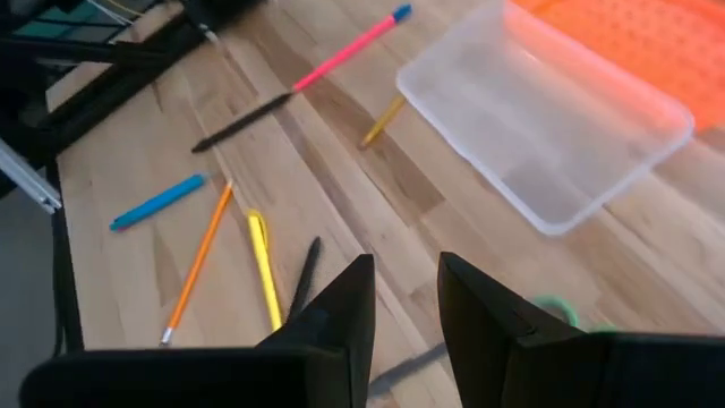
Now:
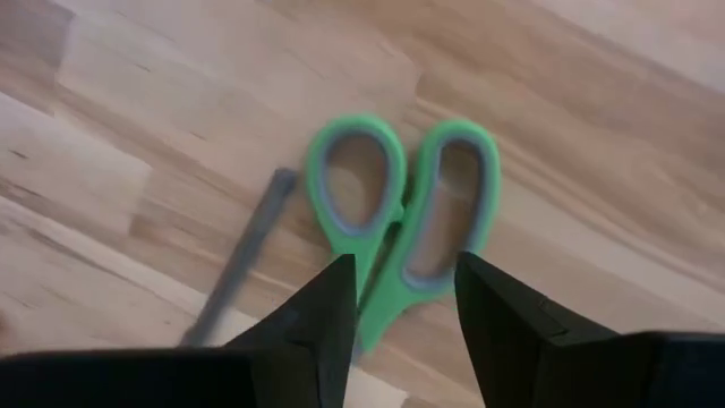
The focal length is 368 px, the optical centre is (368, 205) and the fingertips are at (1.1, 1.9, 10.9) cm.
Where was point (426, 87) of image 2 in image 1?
[601, 304]
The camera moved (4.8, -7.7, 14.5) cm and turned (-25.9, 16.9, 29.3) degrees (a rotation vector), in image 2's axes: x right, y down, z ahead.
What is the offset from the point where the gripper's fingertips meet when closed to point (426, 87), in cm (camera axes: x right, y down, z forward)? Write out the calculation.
Match in image 1: (601, 304)
Lens distortion: small
Corrected for the turn = (601, 304) rotated by (25.9, -16.9, -29.3) degrees = (455, 48)
Disparity in y = 48 - 87 = -39 px
Pixels from centre = 48 - 205 = -157 px
Depth = (focal length * move down - pixels from centre * move ahead) / disparity = (368 * (-7.7) - (-157) * 14.5) / (-39) = (-2833.6 - (-2276.5)) / (-39) = -557.1 / (-39) = 14.3 cm
Right of the camera = (x - centre x) * depth / focal length = (426 - 368) * 14.3 / 368 = 2.3 cm
Down from the camera = (y - centre y) * depth / focal length = (87 - 205) * 14.3 / 368 = -4.6 cm
From the fingertips = (right, down, depth) - fingertips = (2.3, -4.6, 14.3) - (1.1, 1.9, 10.9) = (1.2, -6.5, 3.4) cm
Between the fingers? no
